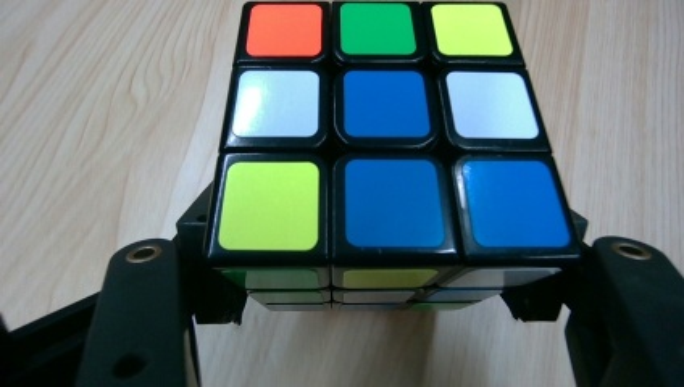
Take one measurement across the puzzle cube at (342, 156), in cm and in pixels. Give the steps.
Actual size ≈ 6.2 cm
Endpoints: (220, 156), (552, 156)
Apparent size = 552 − 220 = 332 px
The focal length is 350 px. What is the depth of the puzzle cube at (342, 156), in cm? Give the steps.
Distance = focal length × actual size / apparent size = 350 × 6.2 / 332 = 6.5 cm
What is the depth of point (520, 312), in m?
0.079
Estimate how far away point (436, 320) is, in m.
0.119
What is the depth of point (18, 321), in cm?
12.6
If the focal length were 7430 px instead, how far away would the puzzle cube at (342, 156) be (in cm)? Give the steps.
Distance = focal length × actual size / apparent size = 7430 × 6.2 / 332 = 138.8 cm
